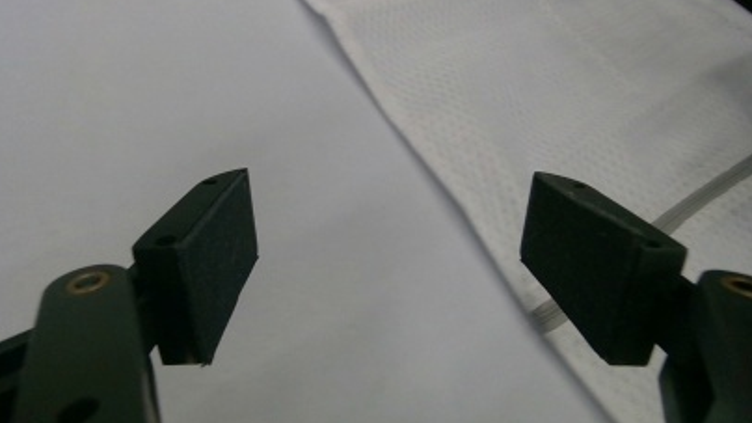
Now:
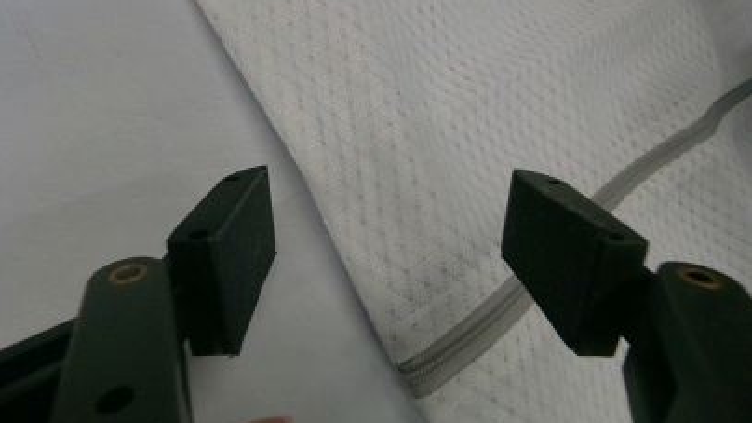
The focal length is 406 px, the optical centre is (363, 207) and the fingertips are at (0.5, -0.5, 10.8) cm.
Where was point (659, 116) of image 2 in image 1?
[703, 164]
